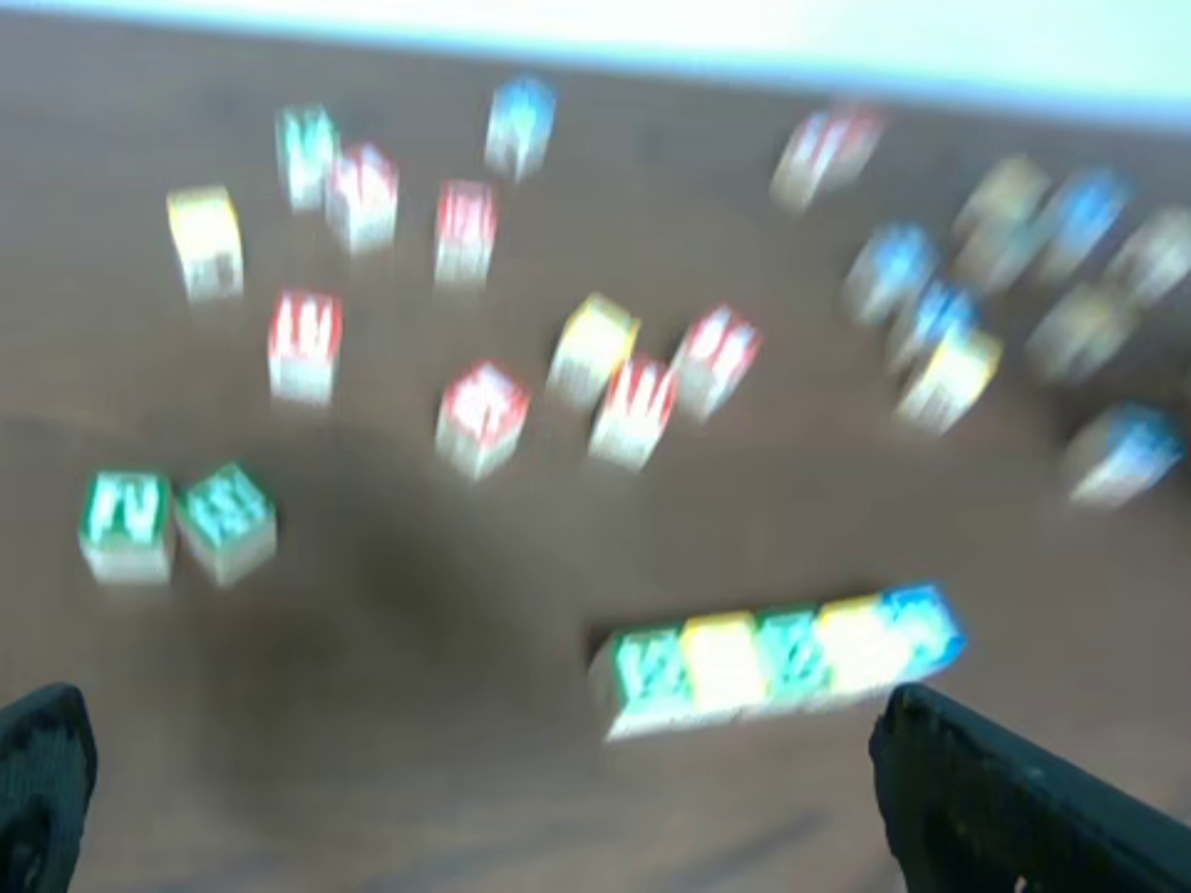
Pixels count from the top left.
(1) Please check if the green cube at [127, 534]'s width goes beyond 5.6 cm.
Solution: no
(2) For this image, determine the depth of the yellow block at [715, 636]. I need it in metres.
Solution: I'd estimate 0.321 m.
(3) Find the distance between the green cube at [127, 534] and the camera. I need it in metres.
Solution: About 0.305 m.
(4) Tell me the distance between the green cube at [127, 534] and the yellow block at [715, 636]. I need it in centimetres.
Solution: The distance is about 23.2 cm.
